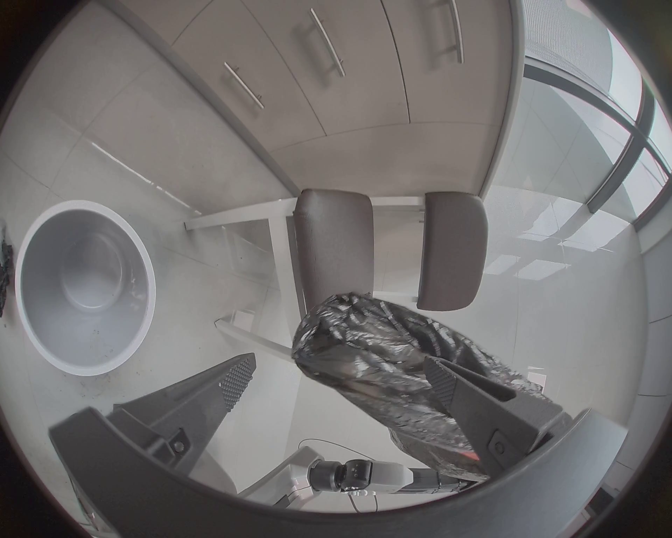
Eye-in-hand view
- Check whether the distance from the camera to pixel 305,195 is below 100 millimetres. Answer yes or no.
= No.
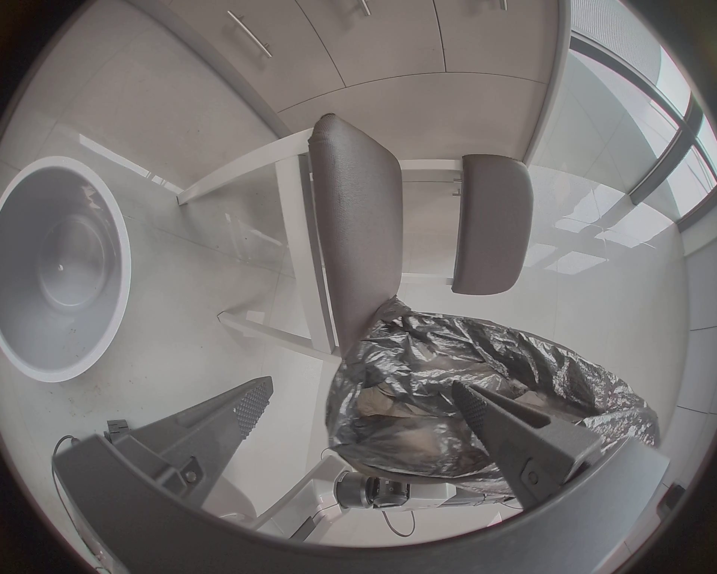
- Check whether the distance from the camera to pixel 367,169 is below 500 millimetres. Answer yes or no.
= Yes.
